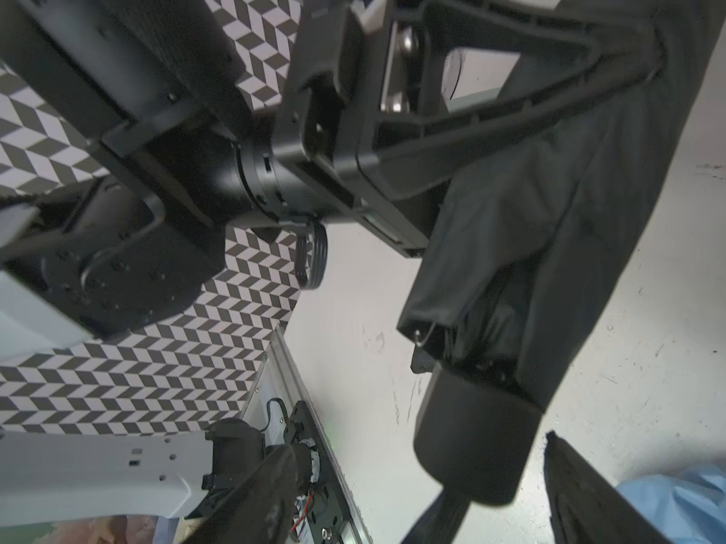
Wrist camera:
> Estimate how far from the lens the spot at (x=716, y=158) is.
Roughly 6.6 inches.
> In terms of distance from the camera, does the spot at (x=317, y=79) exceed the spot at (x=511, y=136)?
Yes.
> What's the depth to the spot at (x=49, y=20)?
Roughly 4.0 inches.
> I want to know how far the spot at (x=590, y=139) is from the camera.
Roughly 2.8 inches.
